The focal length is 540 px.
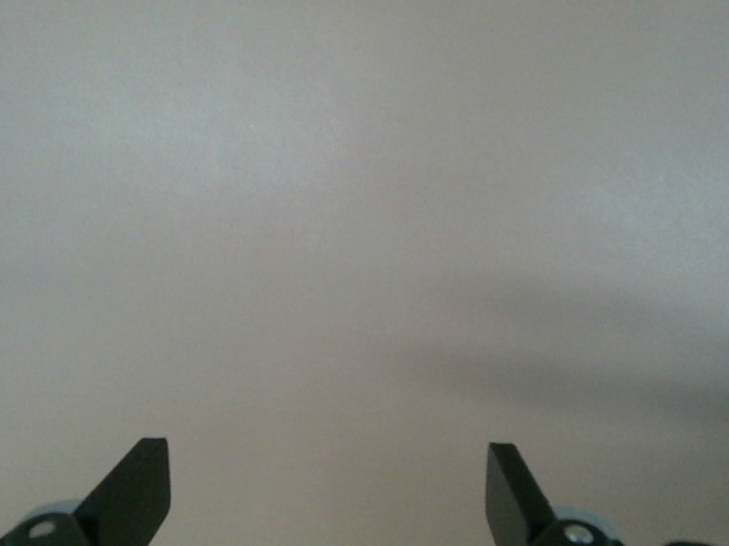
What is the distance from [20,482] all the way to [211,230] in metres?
0.385

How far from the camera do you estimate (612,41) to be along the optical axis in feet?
1.874

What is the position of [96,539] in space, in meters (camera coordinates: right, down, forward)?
(-0.057, 0.057, 0.114)

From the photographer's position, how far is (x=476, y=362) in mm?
612

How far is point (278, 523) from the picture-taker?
2.095ft

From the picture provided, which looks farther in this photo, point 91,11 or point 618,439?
point 618,439

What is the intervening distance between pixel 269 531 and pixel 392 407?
211mm

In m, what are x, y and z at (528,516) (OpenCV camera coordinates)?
(0.035, 0.052, 0.115)

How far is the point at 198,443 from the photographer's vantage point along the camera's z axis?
630 mm

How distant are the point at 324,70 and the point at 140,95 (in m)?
0.204

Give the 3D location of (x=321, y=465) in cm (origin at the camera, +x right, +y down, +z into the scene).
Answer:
(-5.0, 22.5, 62.9)

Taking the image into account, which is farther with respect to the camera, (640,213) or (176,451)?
(176,451)

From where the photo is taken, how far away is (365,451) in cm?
62.6

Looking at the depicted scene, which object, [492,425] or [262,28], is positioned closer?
[262,28]

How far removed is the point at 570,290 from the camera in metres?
0.602

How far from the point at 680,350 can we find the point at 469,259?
261mm

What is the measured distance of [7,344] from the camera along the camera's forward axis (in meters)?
0.622

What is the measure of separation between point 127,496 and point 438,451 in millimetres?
543

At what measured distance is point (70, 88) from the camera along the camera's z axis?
58.8 centimetres

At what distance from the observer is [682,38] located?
1.869 feet

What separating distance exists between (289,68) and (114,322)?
0.347m
